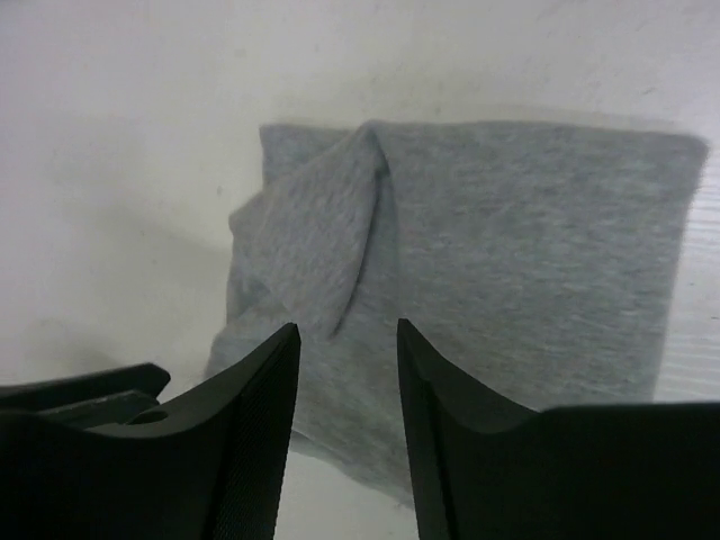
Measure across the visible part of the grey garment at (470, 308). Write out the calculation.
Physical size ≈ 22.3 cm
Edges: (230, 271), (663, 338)
Apparent size = √((663 - 230)² + (338 - 271)²) = 438 px
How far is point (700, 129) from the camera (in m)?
0.171
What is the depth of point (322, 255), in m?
0.206
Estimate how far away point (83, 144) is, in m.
0.355
